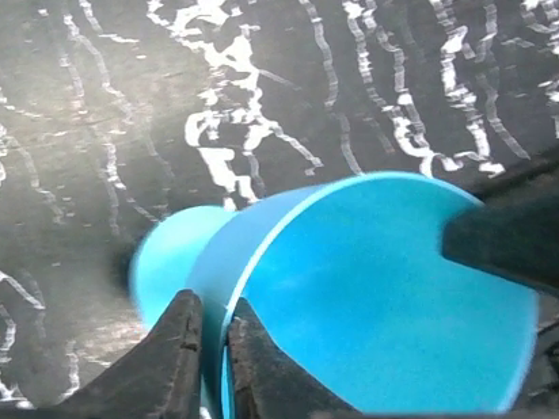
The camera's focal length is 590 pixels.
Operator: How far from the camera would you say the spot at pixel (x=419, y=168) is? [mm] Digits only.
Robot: 422
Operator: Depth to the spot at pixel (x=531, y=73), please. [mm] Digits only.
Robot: 459
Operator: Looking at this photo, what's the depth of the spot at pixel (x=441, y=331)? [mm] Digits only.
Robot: 178
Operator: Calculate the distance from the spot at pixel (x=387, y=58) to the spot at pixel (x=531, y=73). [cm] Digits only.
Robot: 12.4
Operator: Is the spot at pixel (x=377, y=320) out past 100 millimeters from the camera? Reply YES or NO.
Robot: YES.
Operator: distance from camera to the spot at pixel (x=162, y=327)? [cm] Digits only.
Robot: 11.7
